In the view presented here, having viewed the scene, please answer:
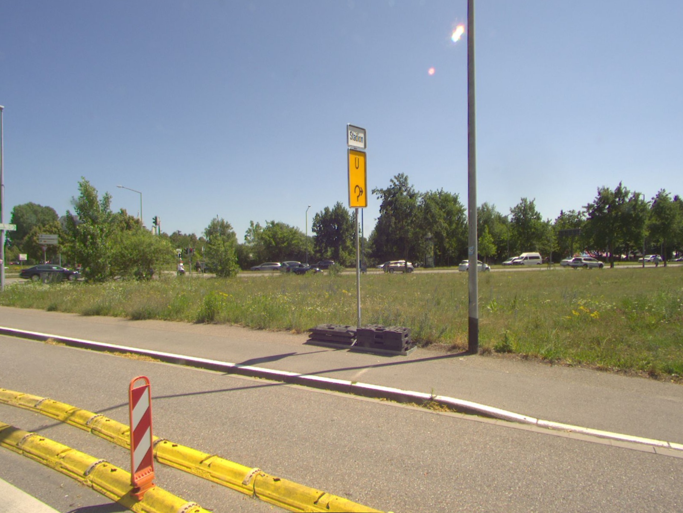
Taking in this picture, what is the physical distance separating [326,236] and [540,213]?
42.2m

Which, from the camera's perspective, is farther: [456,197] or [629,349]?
[456,197]

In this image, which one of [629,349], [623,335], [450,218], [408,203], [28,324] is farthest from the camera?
[450,218]

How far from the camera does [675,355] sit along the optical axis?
19.5ft

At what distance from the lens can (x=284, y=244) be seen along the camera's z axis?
70.7 meters

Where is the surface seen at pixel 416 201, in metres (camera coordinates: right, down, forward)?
(7.74, -5.39, 43.74)

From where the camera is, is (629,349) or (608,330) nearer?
(629,349)

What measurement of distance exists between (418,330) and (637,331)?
4009mm

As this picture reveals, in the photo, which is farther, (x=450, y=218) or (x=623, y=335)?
(x=450, y=218)

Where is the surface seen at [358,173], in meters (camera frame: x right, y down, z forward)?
(0.29, -1.34, 7.07)

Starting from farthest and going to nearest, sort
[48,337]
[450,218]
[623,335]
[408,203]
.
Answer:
1. [450,218]
2. [408,203]
3. [48,337]
4. [623,335]

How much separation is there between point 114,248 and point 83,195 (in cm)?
331

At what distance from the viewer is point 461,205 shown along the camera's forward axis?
73246mm

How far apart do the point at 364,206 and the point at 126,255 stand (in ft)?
73.2

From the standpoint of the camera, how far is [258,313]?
9544 mm

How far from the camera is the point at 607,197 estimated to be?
54086 mm

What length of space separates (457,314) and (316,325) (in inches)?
149

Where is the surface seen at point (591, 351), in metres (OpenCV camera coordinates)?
(3.77, 1.38, 6.39)

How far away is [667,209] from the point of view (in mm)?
57509

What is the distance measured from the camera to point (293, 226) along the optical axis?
7352 cm

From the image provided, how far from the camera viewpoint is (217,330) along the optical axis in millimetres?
8772

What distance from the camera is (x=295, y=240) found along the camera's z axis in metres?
68.1

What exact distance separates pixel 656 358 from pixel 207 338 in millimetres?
7132
